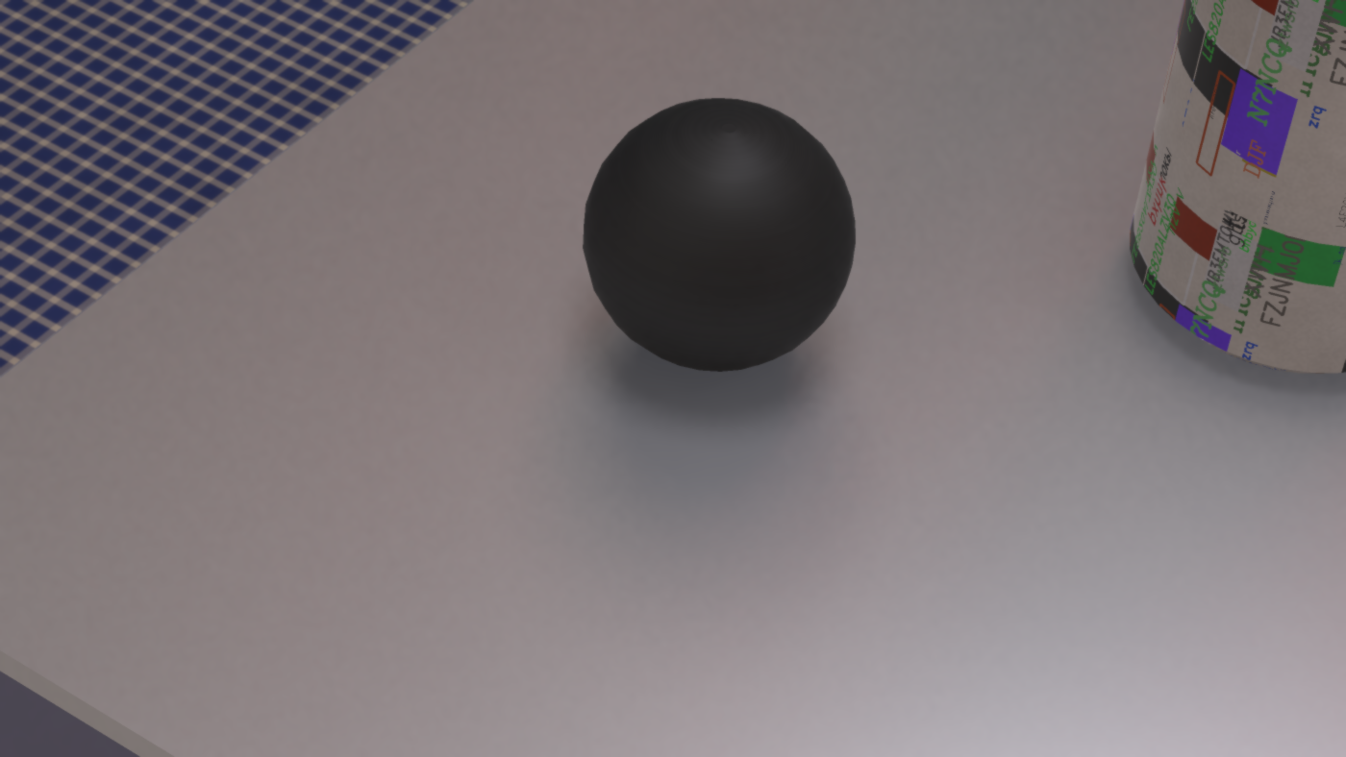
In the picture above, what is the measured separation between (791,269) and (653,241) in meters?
0.02

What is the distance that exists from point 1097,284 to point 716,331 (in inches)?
3.45

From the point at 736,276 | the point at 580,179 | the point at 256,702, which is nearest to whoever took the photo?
the point at 256,702

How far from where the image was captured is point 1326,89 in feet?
1.44

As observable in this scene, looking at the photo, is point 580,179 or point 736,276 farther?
point 580,179

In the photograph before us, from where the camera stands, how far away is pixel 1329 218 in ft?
1.49

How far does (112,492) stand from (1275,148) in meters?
0.20

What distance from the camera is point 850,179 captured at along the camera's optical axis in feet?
1.71

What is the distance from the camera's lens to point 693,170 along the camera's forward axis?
0.45 m

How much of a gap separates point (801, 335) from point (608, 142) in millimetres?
80

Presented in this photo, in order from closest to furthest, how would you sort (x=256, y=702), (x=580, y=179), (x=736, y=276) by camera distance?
1. (x=256, y=702)
2. (x=736, y=276)
3. (x=580, y=179)

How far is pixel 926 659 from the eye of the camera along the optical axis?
434 mm

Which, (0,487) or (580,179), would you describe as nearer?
(0,487)

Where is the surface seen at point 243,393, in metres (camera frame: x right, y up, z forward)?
(-0.075, -0.003, 0.469)

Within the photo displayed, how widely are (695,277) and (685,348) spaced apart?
16mm

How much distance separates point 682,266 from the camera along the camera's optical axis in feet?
1.47

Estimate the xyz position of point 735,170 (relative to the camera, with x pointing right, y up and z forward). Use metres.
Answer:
(0.010, 0.035, 0.448)

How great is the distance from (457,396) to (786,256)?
6.5 centimetres

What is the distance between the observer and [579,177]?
1.693 feet

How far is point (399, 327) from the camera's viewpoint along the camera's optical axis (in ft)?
1.58

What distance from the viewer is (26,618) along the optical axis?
1.409 feet

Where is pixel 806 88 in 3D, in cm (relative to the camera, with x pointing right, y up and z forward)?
(2.7, 5.8, 54.0)
